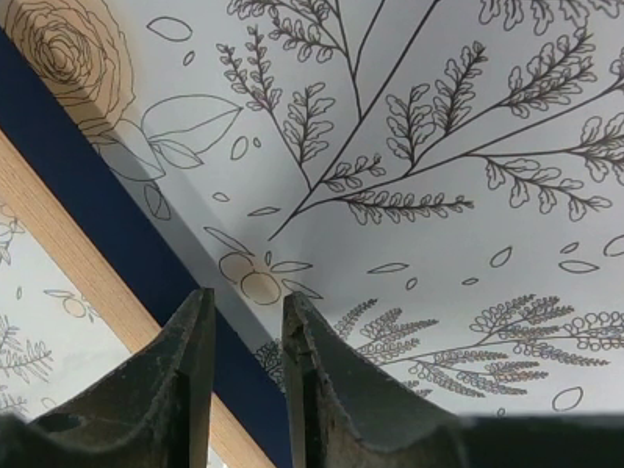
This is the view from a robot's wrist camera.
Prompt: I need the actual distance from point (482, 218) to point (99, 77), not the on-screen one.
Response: 88 millimeters

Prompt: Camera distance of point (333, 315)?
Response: 150 millimeters

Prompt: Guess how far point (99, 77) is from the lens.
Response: 134 millimeters

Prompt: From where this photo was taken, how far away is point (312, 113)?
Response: 124 millimeters

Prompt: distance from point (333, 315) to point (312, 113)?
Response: 51 millimeters

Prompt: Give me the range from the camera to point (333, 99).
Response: 121 millimeters

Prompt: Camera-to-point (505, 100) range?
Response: 113 millimeters

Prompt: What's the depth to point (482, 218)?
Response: 126 millimeters

